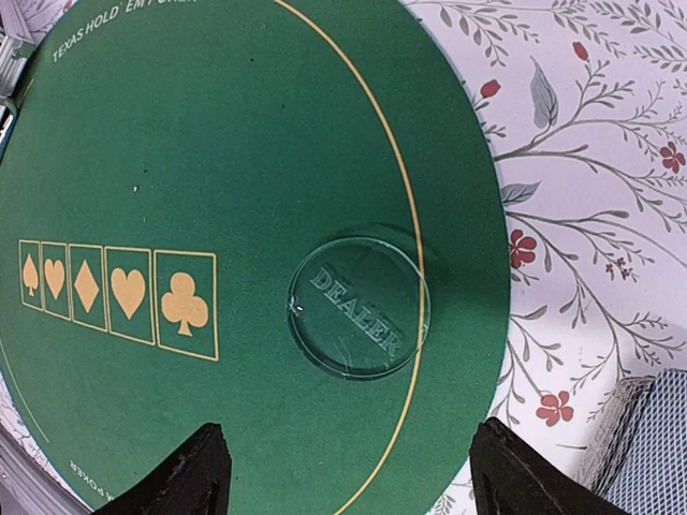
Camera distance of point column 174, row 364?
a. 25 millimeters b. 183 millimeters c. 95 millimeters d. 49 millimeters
b. 183 millimeters
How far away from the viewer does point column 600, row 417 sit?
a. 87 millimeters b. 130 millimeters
b. 130 millimeters
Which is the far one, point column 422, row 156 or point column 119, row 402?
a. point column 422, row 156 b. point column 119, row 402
b. point column 119, row 402
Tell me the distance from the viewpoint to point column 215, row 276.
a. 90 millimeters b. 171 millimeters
b. 171 millimeters
